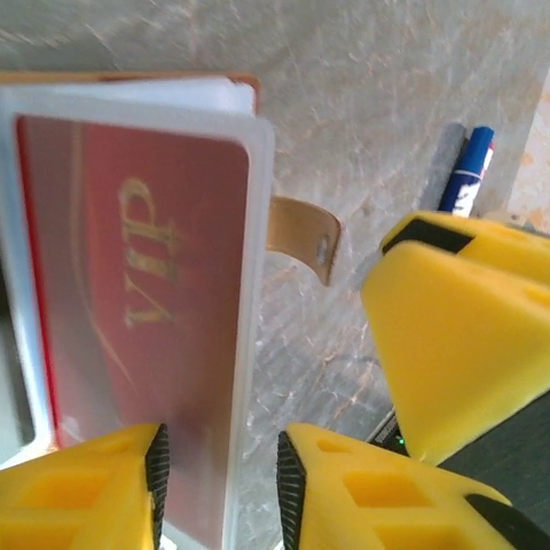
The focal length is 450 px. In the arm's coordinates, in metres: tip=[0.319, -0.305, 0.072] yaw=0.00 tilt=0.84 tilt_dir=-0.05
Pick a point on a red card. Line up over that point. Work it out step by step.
Red card: pixel (143, 332)
Going straight down, the gripper lands at: (222, 442)
Gap right in the image ~ -0.005 m
Gap up in the image ~ 0.023 m
Image right, in the arm's axes = (cos(yaw), sin(yaw)) = (cos(0.00), sin(0.00)) = (1.000, 0.000)
Image up, in the arm's axes = (-sin(yaw), cos(yaw)) = (0.000, 1.000)
Move = gap right * image right + gap up * image up = -0.005 * (1.000, 0.000) + 0.023 * (0.000, 1.000) = (-0.005, 0.023) m
Target = tip + move = (0.319, -0.305) + (-0.005, 0.023) = (0.314, -0.282) m
Distance to move = sqrt((-0.005)**2 + 0.023**2) = 0.024 m
Lined up before moving (within 0.02 m)? 0.024 >= 0.02, so no
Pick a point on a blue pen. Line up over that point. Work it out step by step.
Blue pen: pixel (469, 160)
Going straight down, the gripper lands at: (222, 442)
Gap right in the image ~ 0.304 m
Gap up in the image ~ -0.005 m (measured parallel to the ground, though from here the point appears above the landing spot)
Image right, in the arm's axes = (cos(yaw), sin(yaw)) = (cos(0.00), sin(0.00)) = (1.000, 0.000)
Image up, in the arm's axes = (-sin(yaw), cos(yaw)) = (0.000, 1.000)
Move = gap right * image right + gap up * image up = 0.304 * (1.000, 0.000) + (-0.005) * (0.000, 1.000) = (0.304, -0.005) m
Target = tip + move = (0.319, -0.305) + (0.304, -0.005) = (0.623, -0.310) m
Distance to move = sqrt(0.304**2 + (-0.005)**2) = 0.304 m
Lined up before moving (within 0.02 m)? 0.304 >= 0.02, so no
